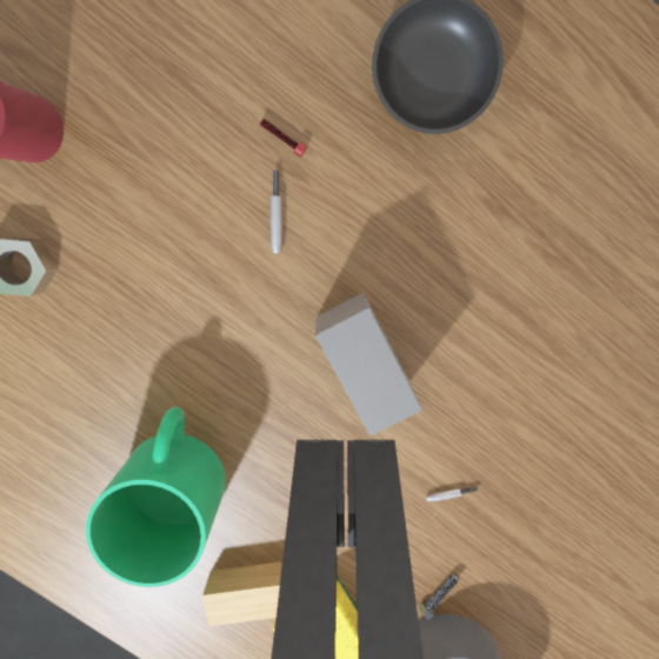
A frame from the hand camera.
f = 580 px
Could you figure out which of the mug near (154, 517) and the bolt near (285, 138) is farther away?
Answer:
the mug
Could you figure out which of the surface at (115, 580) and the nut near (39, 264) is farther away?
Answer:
the surface at (115, 580)
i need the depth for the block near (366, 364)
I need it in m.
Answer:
0.377 metres
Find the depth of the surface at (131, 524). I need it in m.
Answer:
0.442 metres
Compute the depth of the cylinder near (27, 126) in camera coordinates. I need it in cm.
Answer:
35.6 centimetres
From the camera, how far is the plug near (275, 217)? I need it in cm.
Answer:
40.9 centimetres
